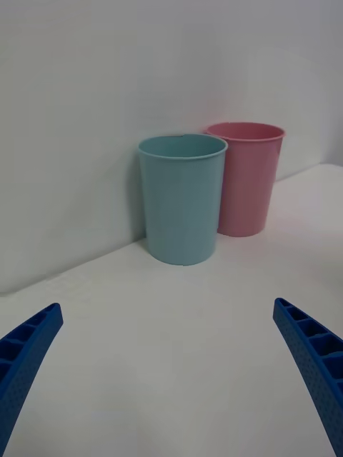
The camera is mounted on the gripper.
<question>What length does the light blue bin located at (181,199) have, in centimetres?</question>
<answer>26.6 centimetres.</answer>
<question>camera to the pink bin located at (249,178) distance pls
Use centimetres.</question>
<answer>56.8 centimetres.</answer>
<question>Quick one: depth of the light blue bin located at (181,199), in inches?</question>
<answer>19.2 inches.</answer>
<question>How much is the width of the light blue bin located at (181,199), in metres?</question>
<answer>0.145 metres.</answer>
